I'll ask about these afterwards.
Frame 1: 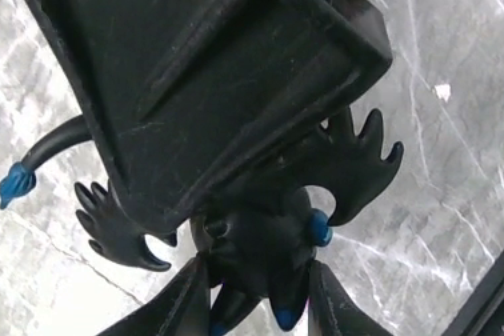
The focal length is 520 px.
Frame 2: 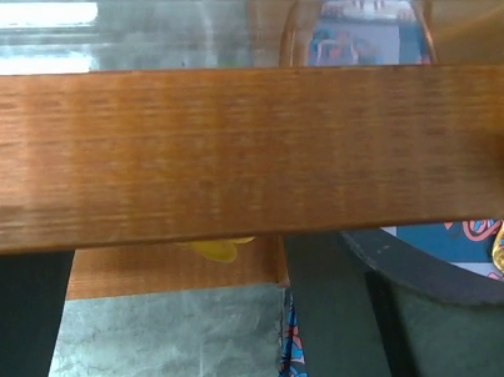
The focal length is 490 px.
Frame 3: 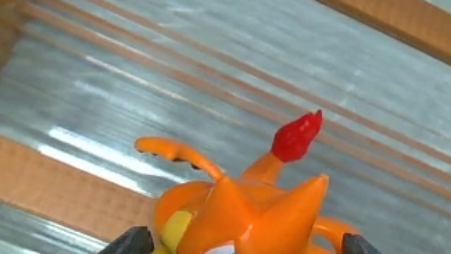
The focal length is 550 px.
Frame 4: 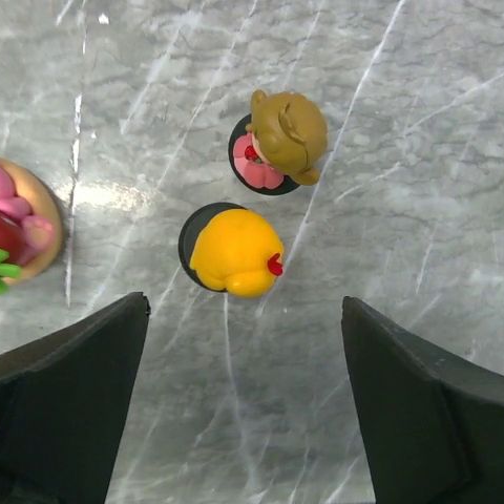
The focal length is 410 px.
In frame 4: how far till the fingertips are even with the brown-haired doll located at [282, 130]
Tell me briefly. That'd be 6.5 cm.
